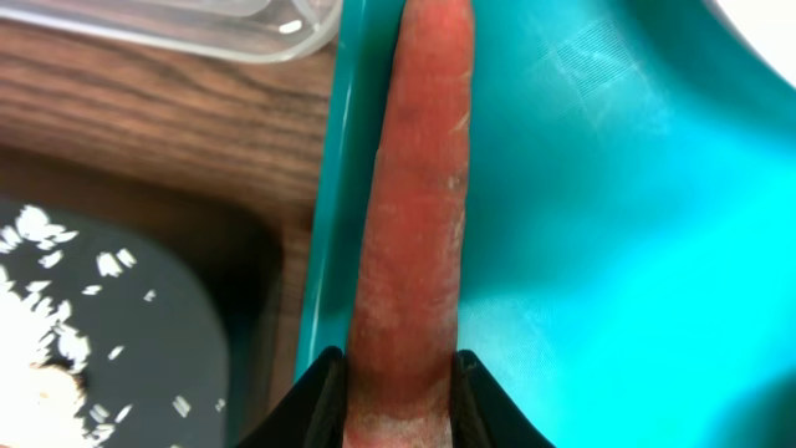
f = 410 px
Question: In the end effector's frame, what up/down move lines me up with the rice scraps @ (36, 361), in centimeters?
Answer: down by 3.3 cm

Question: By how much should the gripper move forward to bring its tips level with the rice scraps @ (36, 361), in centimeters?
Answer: 3.4 cm

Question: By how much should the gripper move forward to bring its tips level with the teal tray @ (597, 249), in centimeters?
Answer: 2.0 cm

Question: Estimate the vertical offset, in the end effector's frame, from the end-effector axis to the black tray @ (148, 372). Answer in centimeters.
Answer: down by 3.4 cm

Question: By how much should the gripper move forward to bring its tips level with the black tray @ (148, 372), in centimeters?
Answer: 3.0 cm

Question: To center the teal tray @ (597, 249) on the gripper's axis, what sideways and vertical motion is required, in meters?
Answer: right by 0.052 m and up by 0.021 m

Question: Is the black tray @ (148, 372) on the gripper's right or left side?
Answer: left

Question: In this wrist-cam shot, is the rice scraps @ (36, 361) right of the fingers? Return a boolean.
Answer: false

